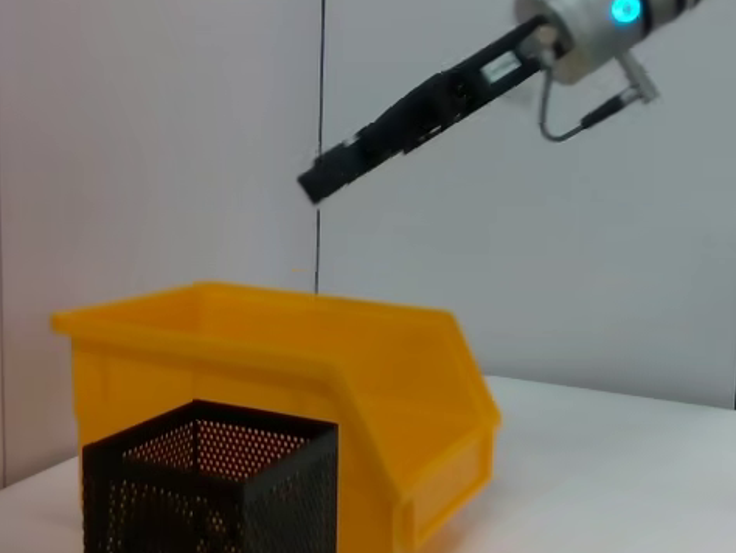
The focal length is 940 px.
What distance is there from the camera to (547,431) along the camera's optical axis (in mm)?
724

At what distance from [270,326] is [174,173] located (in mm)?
184

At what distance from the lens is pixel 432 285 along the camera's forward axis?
0.899 m

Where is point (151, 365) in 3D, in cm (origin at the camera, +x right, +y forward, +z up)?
(-11.2, 49.5, -4.6)

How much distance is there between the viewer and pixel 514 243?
86.5 cm

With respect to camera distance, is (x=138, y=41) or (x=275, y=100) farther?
(x=275, y=100)

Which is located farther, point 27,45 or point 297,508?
point 27,45

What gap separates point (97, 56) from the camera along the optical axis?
0.635 m

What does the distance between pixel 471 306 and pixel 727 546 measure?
38.7 cm

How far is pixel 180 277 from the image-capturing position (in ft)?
2.438

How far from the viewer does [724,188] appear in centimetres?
79.6

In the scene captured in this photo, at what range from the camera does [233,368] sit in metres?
0.469

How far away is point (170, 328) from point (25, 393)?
0.105m

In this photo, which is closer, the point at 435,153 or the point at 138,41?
the point at 138,41

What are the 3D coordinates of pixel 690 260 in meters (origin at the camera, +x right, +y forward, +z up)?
(0.277, 0.814, 0.014)

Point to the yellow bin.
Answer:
[362,389]

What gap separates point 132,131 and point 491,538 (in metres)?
0.372

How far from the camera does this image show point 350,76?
0.896 meters
